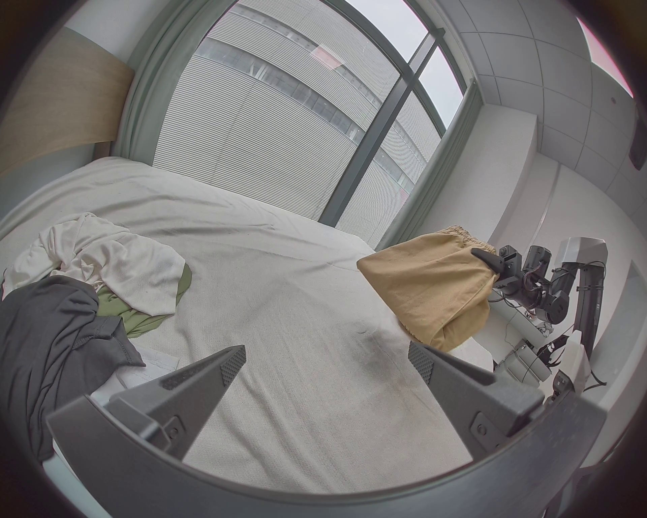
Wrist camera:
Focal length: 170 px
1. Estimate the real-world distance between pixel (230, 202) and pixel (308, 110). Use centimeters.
85.2 cm
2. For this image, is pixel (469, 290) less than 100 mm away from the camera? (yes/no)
No
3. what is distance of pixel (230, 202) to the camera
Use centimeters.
74.6 cm
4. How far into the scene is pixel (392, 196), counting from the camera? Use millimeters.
1616 mm
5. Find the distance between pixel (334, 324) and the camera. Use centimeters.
38.9 cm
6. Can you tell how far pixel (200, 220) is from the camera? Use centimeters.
46.2 cm
